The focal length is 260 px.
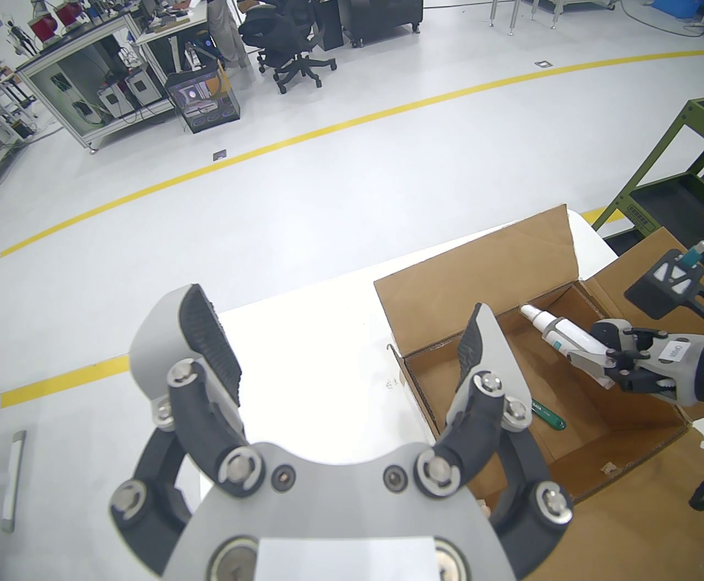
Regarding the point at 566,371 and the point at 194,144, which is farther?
the point at 194,144

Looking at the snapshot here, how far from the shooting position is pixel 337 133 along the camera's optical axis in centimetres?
202.2

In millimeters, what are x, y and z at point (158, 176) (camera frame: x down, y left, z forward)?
(-980, 1534, 2108)

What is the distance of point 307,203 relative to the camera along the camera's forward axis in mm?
1691

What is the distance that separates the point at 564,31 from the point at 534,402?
433.2 centimetres

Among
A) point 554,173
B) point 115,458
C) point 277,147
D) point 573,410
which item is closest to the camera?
point 573,410

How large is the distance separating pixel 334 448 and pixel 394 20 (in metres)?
3.998

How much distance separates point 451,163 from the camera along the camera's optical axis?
169.3cm

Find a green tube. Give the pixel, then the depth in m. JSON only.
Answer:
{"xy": [546, 415], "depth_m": 0.442}

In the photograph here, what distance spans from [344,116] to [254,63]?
185.6cm

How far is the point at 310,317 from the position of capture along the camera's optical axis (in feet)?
2.022

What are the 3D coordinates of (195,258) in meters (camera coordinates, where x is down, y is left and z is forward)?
(-0.218, 0.913, 1.606)

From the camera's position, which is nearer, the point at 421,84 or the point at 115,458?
the point at 115,458

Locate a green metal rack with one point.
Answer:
(660, 185)

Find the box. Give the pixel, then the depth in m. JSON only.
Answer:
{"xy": [495, 274], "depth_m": 0.383}

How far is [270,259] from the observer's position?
1518 millimetres

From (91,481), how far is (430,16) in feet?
17.278

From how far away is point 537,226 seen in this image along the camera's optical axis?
14.90 inches

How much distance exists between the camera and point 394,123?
1.989m

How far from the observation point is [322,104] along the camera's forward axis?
2.272 meters
